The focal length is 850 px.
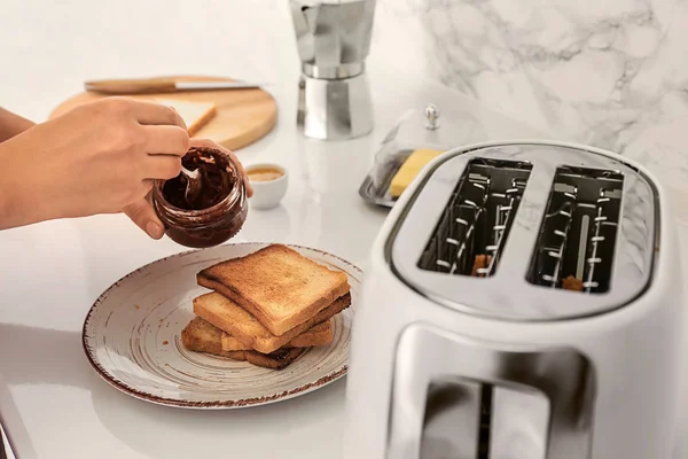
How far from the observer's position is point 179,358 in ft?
2.90

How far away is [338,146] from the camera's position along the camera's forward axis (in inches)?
57.4

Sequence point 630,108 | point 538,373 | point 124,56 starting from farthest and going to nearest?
point 124,56
point 630,108
point 538,373

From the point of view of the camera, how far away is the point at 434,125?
133cm

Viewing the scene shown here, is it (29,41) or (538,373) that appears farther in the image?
(29,41)

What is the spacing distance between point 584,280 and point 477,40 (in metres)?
1.02

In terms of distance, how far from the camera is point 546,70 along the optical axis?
1379mm

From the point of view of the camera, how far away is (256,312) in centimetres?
88

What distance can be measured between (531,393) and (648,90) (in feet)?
2.66

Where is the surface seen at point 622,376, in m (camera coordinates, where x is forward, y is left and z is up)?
(0.50, -0.16, -0.09)

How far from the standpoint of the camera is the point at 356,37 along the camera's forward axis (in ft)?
4.69

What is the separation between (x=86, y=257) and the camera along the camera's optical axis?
3.73ft

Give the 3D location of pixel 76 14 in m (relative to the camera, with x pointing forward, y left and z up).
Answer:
(2.35, 0.74, 0.59)

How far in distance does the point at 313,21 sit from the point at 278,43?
757 millimetres

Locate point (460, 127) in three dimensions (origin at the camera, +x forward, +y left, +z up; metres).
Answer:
(1.34, -0.18, 0.16)

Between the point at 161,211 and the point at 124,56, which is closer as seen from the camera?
the point at 161,211

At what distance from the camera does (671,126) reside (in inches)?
46.1

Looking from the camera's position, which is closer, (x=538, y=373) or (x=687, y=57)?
(x=538, y=373)

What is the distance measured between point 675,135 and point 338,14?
56cm

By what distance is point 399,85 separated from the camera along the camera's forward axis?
1730 mm

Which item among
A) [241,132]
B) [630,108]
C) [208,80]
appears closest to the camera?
[630,108]

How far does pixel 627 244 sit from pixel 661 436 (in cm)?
13

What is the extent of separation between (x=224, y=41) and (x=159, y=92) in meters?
0.57
